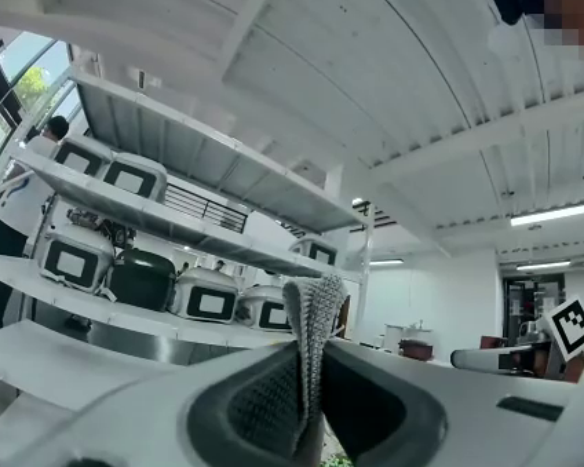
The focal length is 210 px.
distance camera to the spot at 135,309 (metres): 0.73
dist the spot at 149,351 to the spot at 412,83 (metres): 3.66
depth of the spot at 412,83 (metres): 1.31
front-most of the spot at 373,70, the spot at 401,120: spot at 373,70
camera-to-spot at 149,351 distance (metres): 1.90
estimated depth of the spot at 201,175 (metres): 1.35
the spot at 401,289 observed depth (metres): 4.63
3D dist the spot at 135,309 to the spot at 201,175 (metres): 0.94
